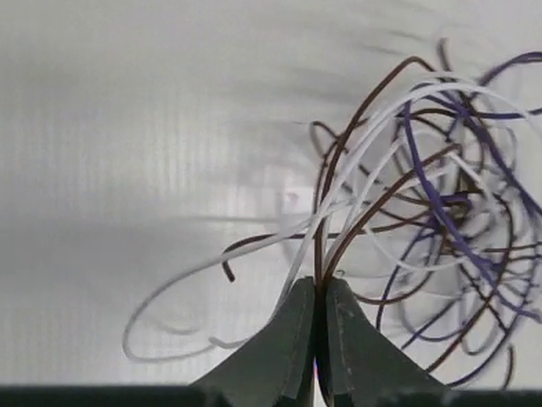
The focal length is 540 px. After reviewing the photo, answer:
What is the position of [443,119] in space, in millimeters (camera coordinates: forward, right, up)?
(269, 86, 43)

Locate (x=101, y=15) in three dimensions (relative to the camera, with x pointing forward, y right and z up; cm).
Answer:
(21.0, -6.5, 7.0)

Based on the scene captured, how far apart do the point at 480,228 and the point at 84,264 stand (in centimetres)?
19.1

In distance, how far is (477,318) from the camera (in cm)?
26.5

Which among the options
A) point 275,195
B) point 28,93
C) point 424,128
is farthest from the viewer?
point 424,128

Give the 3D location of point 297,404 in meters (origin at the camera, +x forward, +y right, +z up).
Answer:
(0.072, 0.003, -0.028)

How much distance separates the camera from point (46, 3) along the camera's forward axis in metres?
0.20

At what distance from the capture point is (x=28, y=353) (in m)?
0.21

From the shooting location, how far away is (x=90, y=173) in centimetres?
21.2

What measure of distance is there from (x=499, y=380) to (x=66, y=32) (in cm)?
26.6

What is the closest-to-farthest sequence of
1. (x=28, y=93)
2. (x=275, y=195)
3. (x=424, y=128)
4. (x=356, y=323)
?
(x=356, y=323) → (x=28, y=93) → (x=275, y=195) → (x=424, y=128)

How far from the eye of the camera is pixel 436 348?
262 mm

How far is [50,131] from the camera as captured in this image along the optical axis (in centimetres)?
20.7

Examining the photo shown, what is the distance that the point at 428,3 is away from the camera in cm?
25.0

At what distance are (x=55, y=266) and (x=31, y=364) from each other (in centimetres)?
3.9

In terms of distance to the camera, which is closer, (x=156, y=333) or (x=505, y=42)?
(x=156, y=333)

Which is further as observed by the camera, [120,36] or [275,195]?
[275,195]

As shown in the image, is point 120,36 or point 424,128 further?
point 424,128

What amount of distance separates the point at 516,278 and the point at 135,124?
21.4cm

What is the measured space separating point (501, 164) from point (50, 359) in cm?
22.5

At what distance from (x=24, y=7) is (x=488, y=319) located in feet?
0.83

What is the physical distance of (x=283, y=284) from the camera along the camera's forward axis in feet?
0.78

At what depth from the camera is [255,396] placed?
70mm
